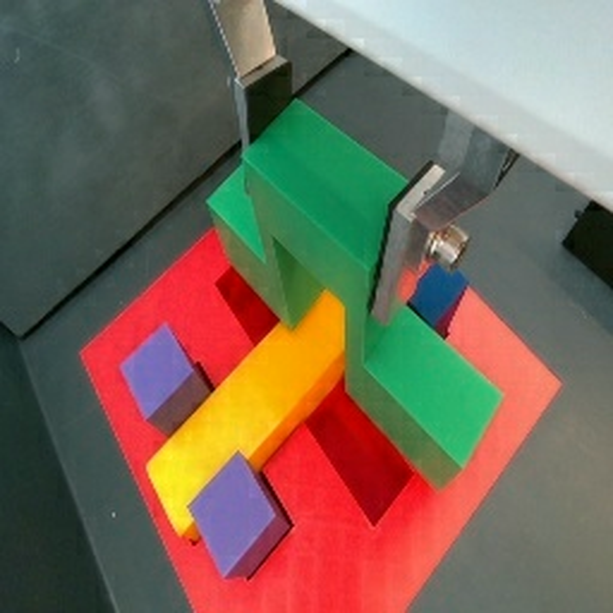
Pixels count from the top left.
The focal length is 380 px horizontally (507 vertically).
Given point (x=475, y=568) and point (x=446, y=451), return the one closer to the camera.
point (x=446, y=451)

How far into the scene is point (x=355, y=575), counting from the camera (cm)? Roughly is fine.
21cm

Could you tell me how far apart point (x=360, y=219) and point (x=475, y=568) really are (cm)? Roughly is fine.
21cm

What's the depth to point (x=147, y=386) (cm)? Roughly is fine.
20cm

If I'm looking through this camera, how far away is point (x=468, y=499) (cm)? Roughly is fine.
21cm

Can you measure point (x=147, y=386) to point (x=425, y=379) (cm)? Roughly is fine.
14cm

